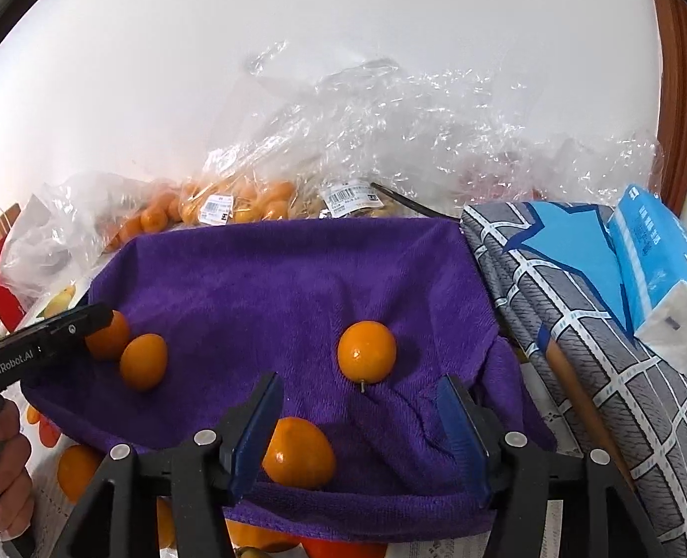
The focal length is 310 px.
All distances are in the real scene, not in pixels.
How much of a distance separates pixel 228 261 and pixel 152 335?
0.110 m

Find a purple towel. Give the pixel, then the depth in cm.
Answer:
[275,280], 24.6 cm

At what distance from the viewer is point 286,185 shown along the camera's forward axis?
336 mm

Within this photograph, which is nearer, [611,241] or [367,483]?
[367,483]

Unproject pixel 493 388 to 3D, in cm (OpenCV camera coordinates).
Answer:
(6.7, 4.9, 12.0)

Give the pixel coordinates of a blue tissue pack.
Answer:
(663, 260)

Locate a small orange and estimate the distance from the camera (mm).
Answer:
[297, 454], 108 mm

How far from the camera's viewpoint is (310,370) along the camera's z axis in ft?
0.564

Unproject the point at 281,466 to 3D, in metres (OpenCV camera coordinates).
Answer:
(-0.026, 0.075, 0.105)

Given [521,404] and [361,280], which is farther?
[361,280]

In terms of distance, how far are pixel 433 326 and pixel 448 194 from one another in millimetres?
157

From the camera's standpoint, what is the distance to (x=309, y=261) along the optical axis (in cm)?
25.7

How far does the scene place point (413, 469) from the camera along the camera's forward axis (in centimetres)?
11.7

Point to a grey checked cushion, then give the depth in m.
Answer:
[603, 359], 0.102 m

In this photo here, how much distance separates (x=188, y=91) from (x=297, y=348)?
413 millimetres

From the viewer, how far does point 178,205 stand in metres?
0.382

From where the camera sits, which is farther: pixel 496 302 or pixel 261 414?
pixel 496 302

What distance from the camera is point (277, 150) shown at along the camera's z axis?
0.353m

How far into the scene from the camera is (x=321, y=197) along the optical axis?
11.68 inches

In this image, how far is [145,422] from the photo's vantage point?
14.6 centimetres

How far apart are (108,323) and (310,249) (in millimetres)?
173
